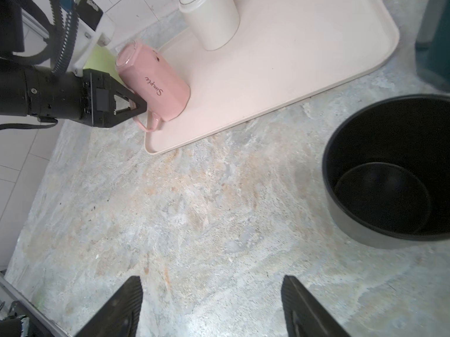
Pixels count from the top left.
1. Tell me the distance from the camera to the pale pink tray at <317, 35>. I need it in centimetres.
27.2 cm.
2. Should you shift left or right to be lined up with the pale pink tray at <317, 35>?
Right.
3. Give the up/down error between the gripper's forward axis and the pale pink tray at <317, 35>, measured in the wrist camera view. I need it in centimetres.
Up by 12.3 cm.
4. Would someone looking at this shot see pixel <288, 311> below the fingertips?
Yes.
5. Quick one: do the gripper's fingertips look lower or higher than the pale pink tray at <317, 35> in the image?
Lower.
